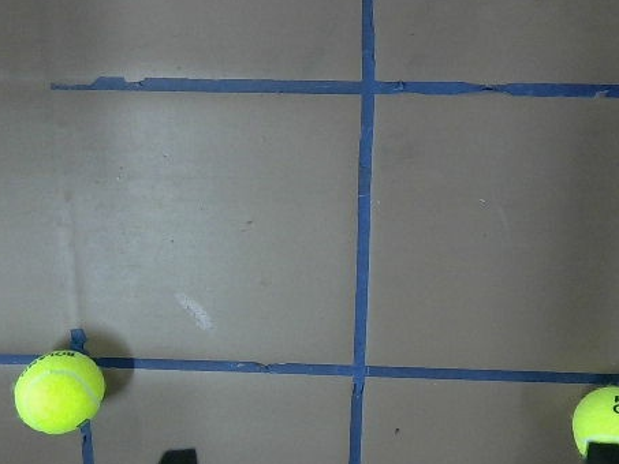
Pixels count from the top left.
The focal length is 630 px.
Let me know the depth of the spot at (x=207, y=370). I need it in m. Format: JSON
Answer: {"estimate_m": 0.560}
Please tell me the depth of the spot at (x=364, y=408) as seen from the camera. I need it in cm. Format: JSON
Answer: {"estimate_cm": 55.5}
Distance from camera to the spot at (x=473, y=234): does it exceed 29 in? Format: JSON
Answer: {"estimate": false}
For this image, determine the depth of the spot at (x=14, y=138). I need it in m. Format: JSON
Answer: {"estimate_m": 0.523}
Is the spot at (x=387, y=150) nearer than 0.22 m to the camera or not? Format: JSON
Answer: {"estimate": false}
